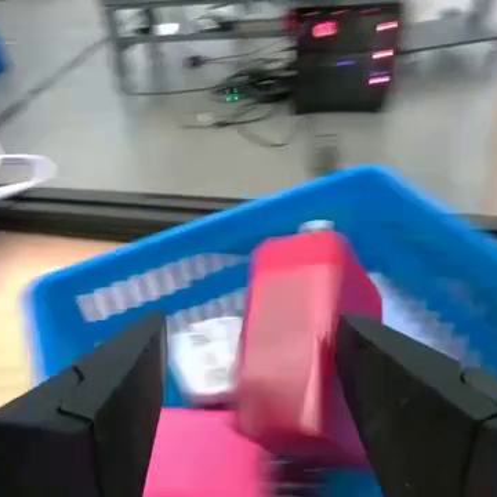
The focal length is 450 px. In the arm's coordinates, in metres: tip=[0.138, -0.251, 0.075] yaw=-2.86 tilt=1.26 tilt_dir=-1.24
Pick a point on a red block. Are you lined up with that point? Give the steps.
Red block: at (294, 338)
Where the gripper would land, going straight down: (264, 475)
Gap right in the image ≈ 0.012 m
Gap up in the image ≈ 0.001 m
Image right, in the arm's axes = (cos(yaw), sin(yaw)) = (cos(-2.86), sin(-2.86)) = (-0.961, -0.278)
Image up, in the arm's axes = (-sin(yaw), cos(yaw)) = (0.278, -0.961)
Move = gap right × image right + gap up × image up = 0.012 × (-0.961, -0.278) + 0.001 × (0.278, -0.961) = (-0.011, -0.004) m
Goal = tip + move = (0.138, -0.251) + (-0.011, -0.004) = (0.127, -0.255) m
Length of the move = √((-0.011)² + (-0.004)²) = 0.012 m
Lined up (within 0.02 m)? 0.012 < 0.02, so yes
